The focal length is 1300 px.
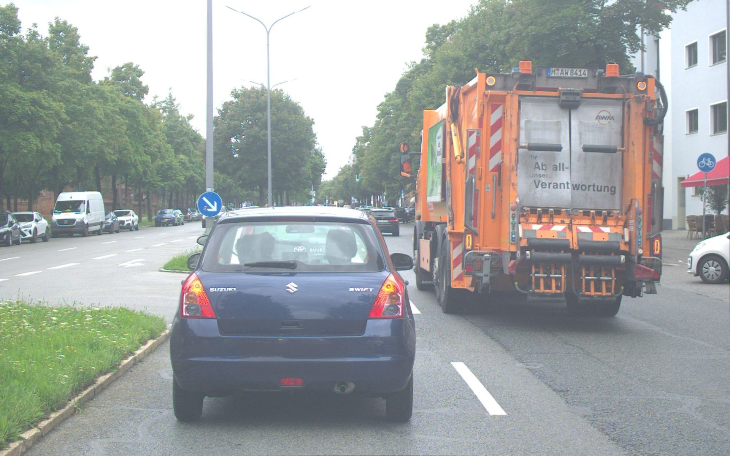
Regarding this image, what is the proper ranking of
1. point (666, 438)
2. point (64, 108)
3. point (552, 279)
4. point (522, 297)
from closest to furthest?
point (666, 438)
point (552, 279)
point (522, 297)
point (64, 108)

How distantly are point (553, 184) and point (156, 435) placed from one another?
8.07 meters

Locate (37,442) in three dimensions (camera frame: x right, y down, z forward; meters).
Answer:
(-1.98, 1.33, 7.93)

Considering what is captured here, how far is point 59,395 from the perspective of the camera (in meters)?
8.91

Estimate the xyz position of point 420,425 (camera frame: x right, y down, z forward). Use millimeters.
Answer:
(396, 1378, 8921)

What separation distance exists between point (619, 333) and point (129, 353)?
6759 mm

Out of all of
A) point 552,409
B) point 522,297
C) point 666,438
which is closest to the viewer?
point 666,438

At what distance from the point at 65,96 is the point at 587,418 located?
5669cm

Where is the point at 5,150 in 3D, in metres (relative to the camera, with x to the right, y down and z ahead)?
(-17.56, -3.55, 63.97)

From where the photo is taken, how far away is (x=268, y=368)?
8561mm

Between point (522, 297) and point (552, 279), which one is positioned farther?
point (522, 297)

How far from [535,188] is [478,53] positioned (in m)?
48.4

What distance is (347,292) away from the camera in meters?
8.66

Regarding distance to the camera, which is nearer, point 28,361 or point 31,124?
point 28,361

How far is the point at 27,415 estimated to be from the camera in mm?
8078

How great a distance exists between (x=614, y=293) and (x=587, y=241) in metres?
0.68

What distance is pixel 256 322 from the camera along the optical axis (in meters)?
8.61

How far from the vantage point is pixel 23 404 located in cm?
838

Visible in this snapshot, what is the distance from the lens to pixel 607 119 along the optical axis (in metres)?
15.6

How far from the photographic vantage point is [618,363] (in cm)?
1287

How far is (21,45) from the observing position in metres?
60.8

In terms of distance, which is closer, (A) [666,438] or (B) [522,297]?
(A) [666,438]

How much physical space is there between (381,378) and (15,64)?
54674mm
